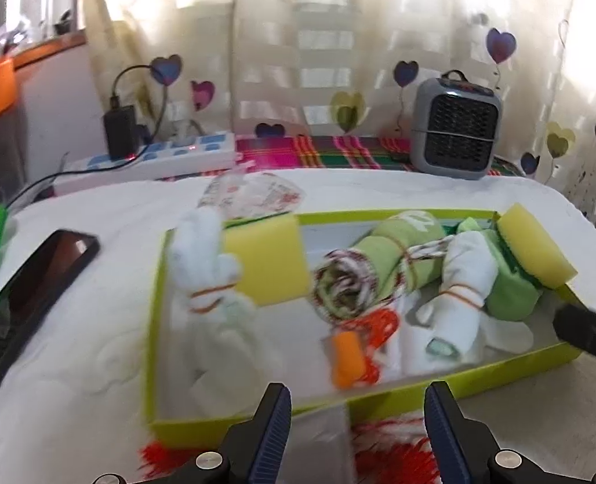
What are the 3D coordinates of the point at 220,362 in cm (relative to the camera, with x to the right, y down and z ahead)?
(-3.8, 5.5, 15.9)

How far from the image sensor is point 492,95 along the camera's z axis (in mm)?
384

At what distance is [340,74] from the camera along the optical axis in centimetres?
49.0

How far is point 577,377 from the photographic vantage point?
17.8 cm

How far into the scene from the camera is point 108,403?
17.0 centimetres

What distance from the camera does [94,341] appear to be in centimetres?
20.5

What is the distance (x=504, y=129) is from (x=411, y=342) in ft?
1.787

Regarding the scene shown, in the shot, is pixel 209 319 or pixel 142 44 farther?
pixel 142 44

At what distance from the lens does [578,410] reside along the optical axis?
0.515 ft

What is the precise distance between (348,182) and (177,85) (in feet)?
0.906

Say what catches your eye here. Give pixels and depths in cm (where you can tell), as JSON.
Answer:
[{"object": "yellow sponge", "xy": [267, 262], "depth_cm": 21.0}, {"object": "lime-green tray", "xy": [154, 323], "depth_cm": 18.1}, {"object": "green rolled cloth", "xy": [386, 265], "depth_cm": 20.1}, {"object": "black phone", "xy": [29, 305]}, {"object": "white tied sock", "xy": [206, 277], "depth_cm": 16.6}, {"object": "white bedcover", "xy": [67, 369], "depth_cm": 18.6}]

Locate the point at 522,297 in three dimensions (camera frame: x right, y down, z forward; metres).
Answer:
(0.147, 0.033, 0.199)

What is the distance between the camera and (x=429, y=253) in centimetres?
22.3

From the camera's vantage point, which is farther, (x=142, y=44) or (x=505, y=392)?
(x=142, y=44)

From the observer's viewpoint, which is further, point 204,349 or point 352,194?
point 352,194

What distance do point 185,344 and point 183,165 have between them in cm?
28.0

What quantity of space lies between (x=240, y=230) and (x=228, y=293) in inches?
1.96

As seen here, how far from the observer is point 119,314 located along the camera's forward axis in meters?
0.225
